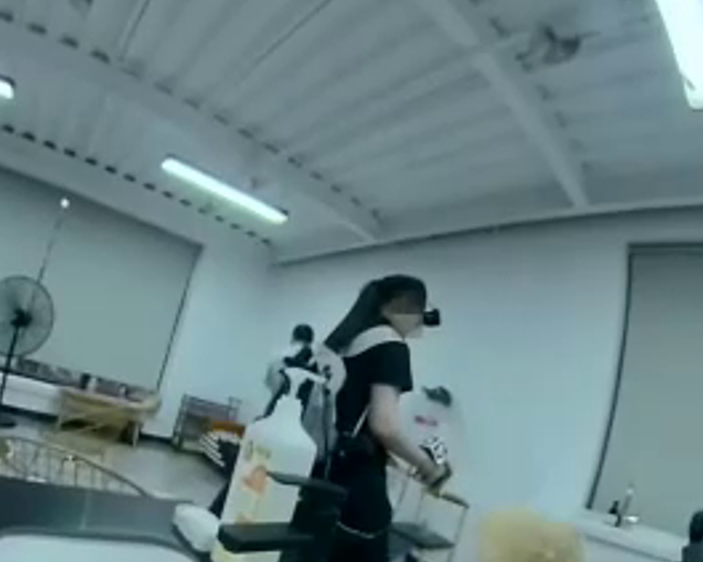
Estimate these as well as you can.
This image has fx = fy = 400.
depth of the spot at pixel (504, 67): 2.04 m
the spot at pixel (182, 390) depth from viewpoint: 4.51 m
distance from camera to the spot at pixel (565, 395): 2.69 m
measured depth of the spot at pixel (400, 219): 4.12 m
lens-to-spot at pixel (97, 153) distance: 3.86 m
